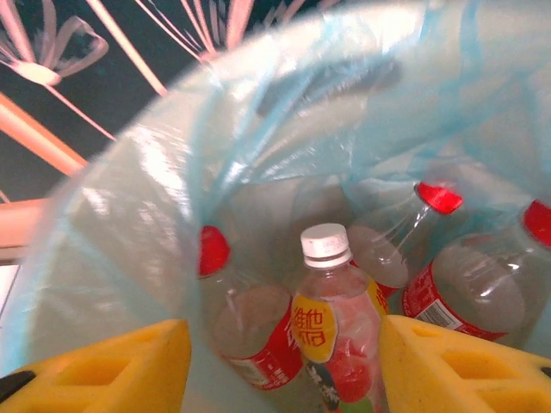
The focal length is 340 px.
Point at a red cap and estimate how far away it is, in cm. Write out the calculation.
Location: (215, 249)
Edge pixels: (214, 272), (216, 228)
Apparent size = sqrt((216 - 214)^2 + (272 - 228)^2) = 44 px
True size ≈ 2.7 cm
Depth = focal length * true size / apparent size = 340 * 2.7 / 44 = 20.9 cm
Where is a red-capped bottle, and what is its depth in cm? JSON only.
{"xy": [485, 287], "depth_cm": 21.2}
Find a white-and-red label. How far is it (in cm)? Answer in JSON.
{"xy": [424, 305], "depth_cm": 23.3}
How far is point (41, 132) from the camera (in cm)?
32.1
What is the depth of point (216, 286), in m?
0.222
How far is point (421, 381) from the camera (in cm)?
6.7
